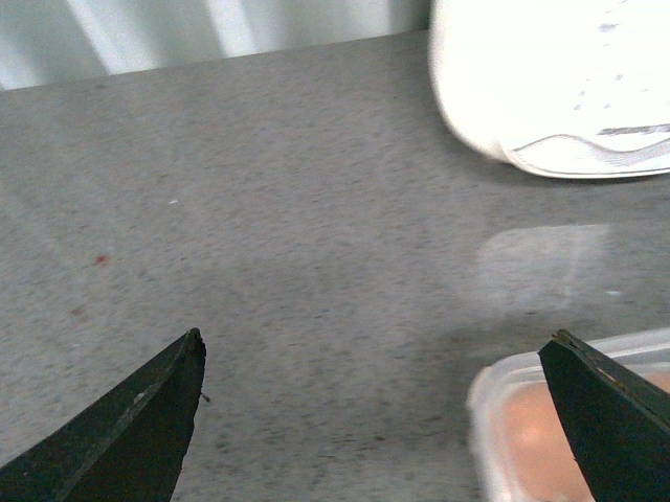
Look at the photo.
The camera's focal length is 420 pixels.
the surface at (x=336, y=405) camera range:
22 centimetres
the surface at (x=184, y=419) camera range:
9 centimetres
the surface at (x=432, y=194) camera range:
30 centimetres
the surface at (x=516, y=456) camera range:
14 centimetres
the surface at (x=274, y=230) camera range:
30 centimetres
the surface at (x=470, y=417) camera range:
20 centimetres
